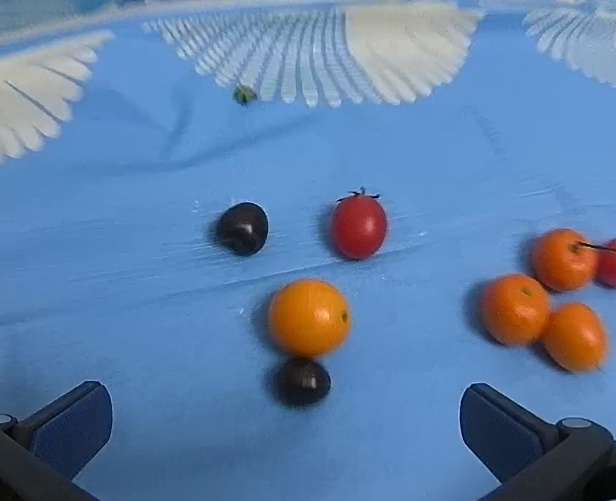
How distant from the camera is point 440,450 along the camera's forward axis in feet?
0.783

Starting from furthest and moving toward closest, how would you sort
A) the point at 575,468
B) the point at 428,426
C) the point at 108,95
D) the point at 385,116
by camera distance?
1. the point at 385,116
2. the point at 108,95
3. the point at 428,426
4. the point at 575,468

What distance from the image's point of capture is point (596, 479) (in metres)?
0.080

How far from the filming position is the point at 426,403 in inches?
9.87

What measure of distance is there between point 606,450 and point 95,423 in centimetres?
11.3

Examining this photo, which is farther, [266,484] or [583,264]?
[583,264]

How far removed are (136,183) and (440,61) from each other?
24.3cm

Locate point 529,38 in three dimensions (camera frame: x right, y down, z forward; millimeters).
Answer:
(197, -187, 421)

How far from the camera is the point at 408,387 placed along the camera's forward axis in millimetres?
254

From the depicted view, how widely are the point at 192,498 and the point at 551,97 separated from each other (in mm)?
377

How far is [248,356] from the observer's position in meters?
0.253

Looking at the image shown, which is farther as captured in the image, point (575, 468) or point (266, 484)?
point (266, 484)

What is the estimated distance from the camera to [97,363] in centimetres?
24.1

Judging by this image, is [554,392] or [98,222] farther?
[98,222]

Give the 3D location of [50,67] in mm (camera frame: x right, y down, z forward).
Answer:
(-174, -125, 321)

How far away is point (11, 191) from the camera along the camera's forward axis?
0.282 m

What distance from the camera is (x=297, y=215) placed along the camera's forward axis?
0.298 metres

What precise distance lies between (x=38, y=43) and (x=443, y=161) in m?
0.294

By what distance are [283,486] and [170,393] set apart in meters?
0.067

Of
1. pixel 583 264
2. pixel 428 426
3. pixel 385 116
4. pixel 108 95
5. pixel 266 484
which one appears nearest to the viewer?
pixel 266 484

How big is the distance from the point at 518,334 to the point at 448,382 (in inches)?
1.78

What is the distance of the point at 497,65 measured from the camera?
0.394 metres

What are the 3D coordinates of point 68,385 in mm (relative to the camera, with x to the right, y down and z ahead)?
(-114, 64, 233)
